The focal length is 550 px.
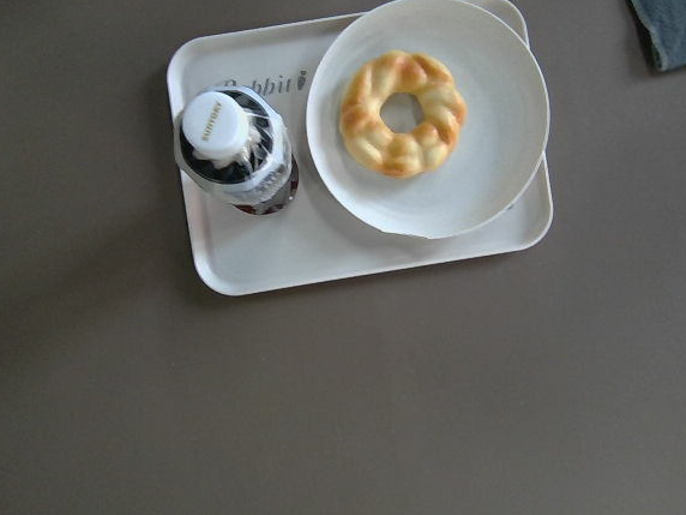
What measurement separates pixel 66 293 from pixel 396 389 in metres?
0.297

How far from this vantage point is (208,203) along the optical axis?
47.7 centimetres

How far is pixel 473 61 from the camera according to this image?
475 millimetres

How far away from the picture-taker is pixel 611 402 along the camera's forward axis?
489mm

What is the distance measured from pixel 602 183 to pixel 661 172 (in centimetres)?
5.3

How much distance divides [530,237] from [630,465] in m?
0.221

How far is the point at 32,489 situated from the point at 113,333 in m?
0.152

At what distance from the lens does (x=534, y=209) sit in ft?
1.582

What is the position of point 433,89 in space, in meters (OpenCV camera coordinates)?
(0.074, -0.137, 0.452)

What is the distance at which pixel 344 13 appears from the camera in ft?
1.572

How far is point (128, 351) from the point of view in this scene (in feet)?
1.568

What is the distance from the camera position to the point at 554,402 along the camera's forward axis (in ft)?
1.599

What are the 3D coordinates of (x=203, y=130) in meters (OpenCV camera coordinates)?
(-0.082, -0.075, 0.324)

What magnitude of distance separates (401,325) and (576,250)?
0.167 meters

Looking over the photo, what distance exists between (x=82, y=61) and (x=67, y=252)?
0.540ft

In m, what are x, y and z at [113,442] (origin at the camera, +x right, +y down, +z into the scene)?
(-0.199, 0.160, 0.478)

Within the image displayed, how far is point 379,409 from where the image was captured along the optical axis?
483mm

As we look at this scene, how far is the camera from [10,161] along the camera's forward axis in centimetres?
47.4
